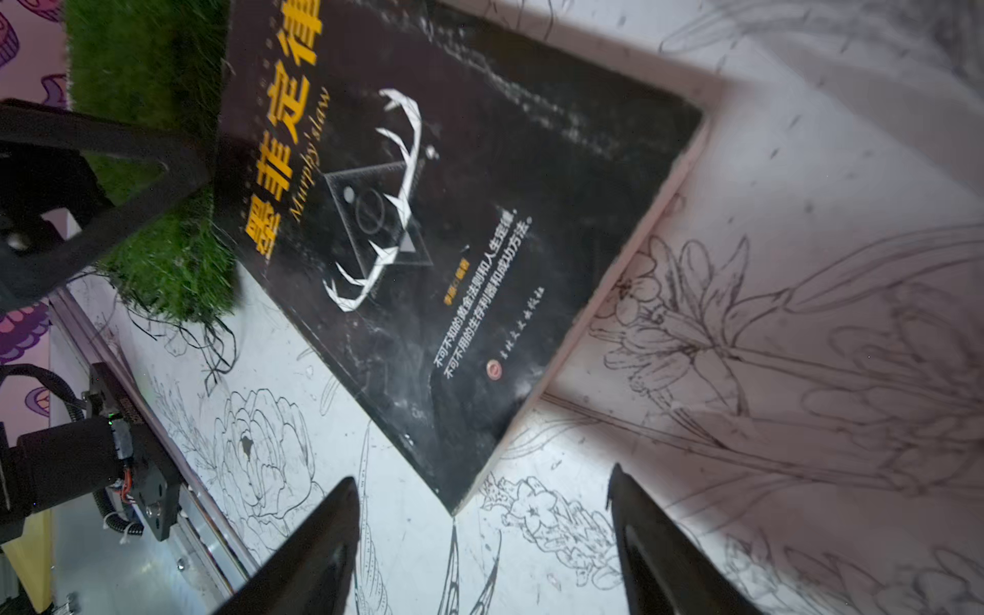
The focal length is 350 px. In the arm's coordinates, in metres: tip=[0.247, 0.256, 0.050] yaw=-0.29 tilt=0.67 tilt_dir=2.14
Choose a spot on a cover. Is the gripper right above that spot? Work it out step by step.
Cover: at (442, 171)
Spot straight below the gripper: (535, 439)
Error right in the picture ≈ -0.027 m
Error up in the picture ≈ 0.091 m
Picture right, in the arm's axes = (cos(yaw), sin(yaw)) = (cos(-0.29), sin(-0.29)) = (0.958, -0.286)
Picture up, in the arm's axes = (-sin(yaw), cos(yaw)) = (0.286, 0.958)
Move = error right × picture right + error up × picture up = -0.027 × (0.958, -0.286) + 0.091 × (0.286, 0.958) = (0.000, 0.095) m
New position = tip + move = (0.247, 0.256) + (0.000, 0.095) = (0.247, 0.351) m
Length of the move = √(0.000² + 0.095²) = 0.095 m
Lined up (within 0.02 m)? 0.095 ≥ 0.02, so no
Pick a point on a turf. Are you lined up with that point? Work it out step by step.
Turf: at (145, 49)
Spot straight below the gripper: (535, 439)
Error right in the picture ≈ -0.238 m
Error up in the picture ≈ 0.187 m
Picture right, in the arm's axes = (cos(yaw), sin(yaw)) = (cos(-0.29), sin(-0.29)) = (0.958, -0.286)
Picture up, in the arm's axes = (-sin(yaw), cos(yaw)) = (0.286, 0.958)
Move = error right × picture right + error up × picture up = -0.238 × (0.958, -0.286) + 0.187 × (0.286, 0.958) = (-0.175, 0.247) m
New position = tip + move = (0.247, 0.256) + (-0.175, 0.247) = (0.072, 0.503) m
Length of the move = √((-0.175)² + 0.247²) = 0.303 m
Lined up (within 0.02 m)? 0.303 ≥ 0.02, so no
